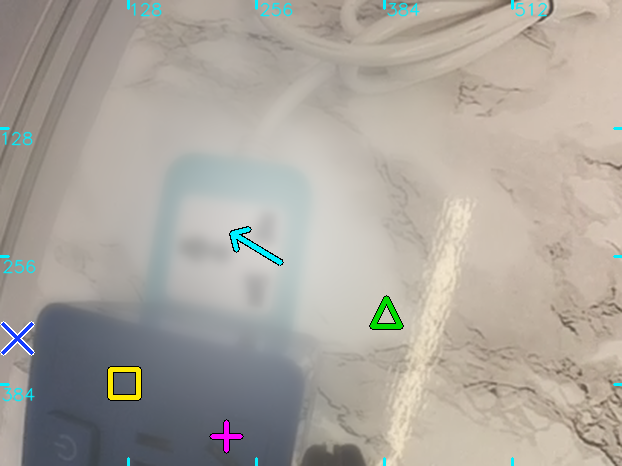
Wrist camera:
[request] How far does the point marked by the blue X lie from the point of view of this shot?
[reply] 19.1 centimeters.
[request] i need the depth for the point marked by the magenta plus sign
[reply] Estimated at 9.4 centimeters.
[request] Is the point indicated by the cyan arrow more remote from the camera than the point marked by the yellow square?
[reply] yes
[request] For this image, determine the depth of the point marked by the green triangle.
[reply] Roughly 18.8 centimeters from the viewpoint.
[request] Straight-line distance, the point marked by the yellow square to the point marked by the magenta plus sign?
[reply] The distance is about 2.3 centimeters.
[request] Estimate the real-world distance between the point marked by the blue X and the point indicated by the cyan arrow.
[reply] My estimate is 11.3 centimeters.
